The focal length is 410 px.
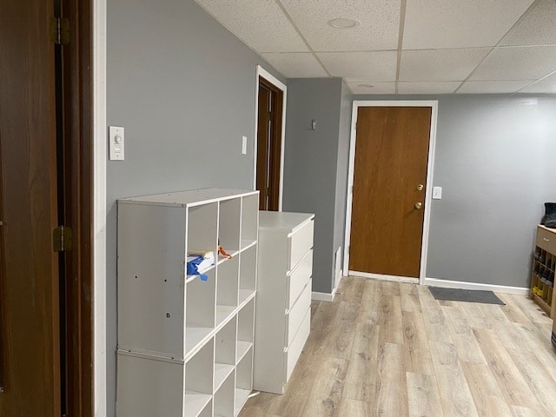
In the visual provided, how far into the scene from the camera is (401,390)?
2.52 meters

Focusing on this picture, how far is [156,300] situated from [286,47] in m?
2.07

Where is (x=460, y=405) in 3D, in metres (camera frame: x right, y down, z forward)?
(1.05, 1.13, 2.38)

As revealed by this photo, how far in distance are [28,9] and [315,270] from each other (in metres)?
3.28

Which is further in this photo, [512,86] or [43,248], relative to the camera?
[512,86]

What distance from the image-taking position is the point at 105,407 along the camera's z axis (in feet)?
5.24

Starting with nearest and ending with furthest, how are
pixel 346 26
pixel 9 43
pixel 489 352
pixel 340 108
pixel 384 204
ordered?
pixel 9 43, pixel 346 26, pixel 489 352, pixel 340 108, pixel 384 204

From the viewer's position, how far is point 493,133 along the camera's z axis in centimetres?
442

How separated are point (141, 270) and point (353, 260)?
3.76 m

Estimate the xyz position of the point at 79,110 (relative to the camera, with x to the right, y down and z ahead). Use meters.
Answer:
(-0.68, -0.34, 1.42)

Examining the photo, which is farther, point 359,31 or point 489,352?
point 489,352

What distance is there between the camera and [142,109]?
1.71 meters

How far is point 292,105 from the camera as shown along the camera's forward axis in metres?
4.03

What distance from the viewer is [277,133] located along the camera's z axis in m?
3.93

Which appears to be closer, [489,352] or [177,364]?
[177,364]

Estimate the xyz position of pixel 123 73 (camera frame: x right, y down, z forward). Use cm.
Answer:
(-59, -52, 158)

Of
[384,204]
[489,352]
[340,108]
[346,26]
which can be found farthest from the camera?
[384,204]

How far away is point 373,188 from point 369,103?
0.98 m

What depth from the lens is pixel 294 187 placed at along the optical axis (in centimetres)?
413

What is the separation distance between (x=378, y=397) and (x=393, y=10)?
2.17 metres

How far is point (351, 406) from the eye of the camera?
2350 millimetres

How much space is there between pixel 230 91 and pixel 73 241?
59.3 inches

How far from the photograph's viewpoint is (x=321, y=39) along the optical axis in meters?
2.68
